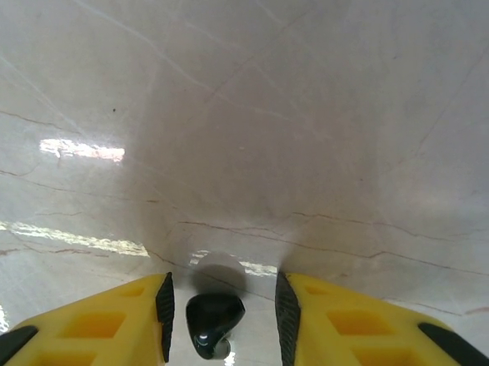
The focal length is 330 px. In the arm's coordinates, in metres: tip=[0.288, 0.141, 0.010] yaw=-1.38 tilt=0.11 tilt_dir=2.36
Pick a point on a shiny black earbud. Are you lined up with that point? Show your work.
Shiny black earbud: pixel (212, 314)
Spot straight below the gripper: (223, 290)
Gap right in the picture ≈ -0.003 m
Gap up in the picture ≈ -0.001 m
Picture right, in the arm's axes = (cos(yaw), sin(yaw)) = (cos(-1.38), sin(-1.38)) = (0.190, -0.982)
Picture up, in the arm's axes = (-sin(yaw), cos(yaw)) = (0.982, 0.190)
Move = gap right * picture right + gap up * picture up = -0.003 * (0.190, -0.982) + (-0.001) * (0.982, 0.190) = (-0.002, 0.003) m
Target = tip + move = (0.288, 0.141) + (-0.002, 0.003) = (0.286, 0.144) m
Length of the move = sqrt((-0.002)^2 + 0.003^2) = 0.004 m
Lined up (within 0.02 m)? 0.004 < 0.02, so yes
